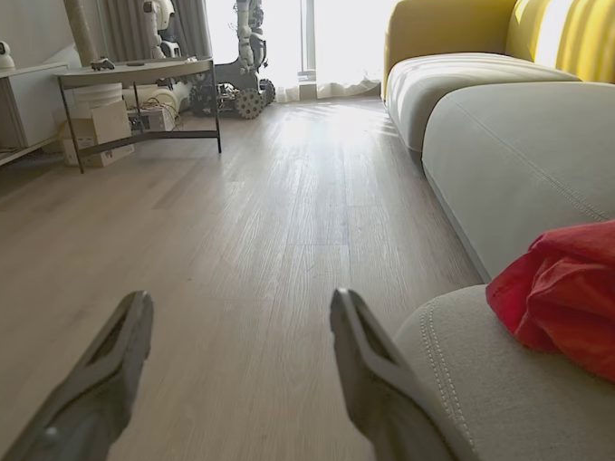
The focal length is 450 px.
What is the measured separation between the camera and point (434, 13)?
8.604 feet

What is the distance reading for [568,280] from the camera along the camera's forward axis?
0.32 meters

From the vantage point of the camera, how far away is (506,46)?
2580 millimetres

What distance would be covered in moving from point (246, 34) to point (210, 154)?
121.2 centimetres

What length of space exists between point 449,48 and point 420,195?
137.1cm

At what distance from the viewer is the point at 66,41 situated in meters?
2.85

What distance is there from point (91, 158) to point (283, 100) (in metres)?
1.92

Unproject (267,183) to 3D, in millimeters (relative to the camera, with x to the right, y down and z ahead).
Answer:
(-170, -197, 1897)

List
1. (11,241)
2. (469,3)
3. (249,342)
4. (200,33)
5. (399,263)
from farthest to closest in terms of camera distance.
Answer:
(200,33), (469,3), (11,241), (399,263), (249,342)

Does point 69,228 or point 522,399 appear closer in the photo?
point 522,399

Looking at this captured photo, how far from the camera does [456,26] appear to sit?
8.580 feet

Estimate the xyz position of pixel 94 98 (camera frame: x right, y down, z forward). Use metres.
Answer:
(-1.106, -0.692, 2.216)

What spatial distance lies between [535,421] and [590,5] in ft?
6.24

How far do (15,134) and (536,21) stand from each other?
246.8 cm

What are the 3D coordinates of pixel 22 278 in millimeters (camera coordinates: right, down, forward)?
(-845, 144, 1229)

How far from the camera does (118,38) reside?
3.39 m

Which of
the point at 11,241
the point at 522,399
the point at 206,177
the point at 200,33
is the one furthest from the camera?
the point at 200,33

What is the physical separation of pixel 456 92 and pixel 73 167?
1.91 metres

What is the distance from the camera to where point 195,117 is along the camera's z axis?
3.46 m

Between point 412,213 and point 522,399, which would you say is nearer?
point 522,399

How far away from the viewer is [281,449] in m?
0.71

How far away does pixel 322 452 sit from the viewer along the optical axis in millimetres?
712

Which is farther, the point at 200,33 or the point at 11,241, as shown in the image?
the point at 200,33
